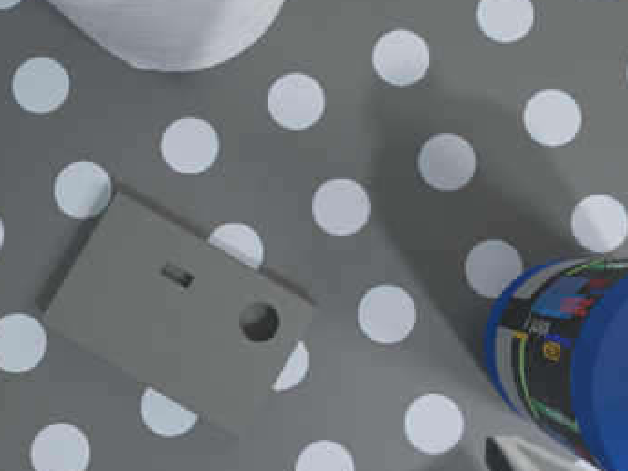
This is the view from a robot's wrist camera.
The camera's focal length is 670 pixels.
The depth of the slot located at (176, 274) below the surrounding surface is 0.5 centimetres.
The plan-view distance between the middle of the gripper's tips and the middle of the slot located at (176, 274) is 4.3 centimetres.
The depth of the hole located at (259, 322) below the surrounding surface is 1.0 centimetres.
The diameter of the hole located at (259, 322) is 1.5 centimetres.
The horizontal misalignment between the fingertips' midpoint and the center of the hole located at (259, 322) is 1.0 centimetres.
